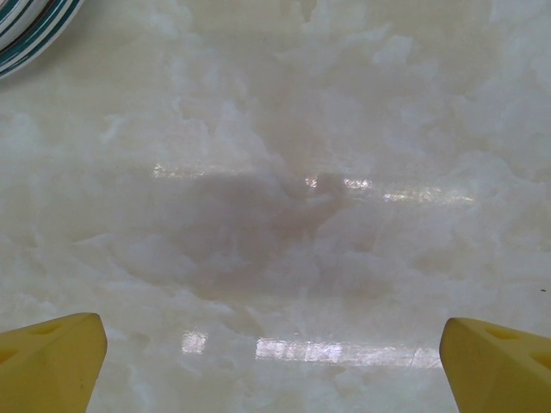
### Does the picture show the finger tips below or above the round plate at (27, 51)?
below

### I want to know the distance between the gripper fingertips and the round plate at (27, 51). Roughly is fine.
~16 centimetres

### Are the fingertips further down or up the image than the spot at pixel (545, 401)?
up

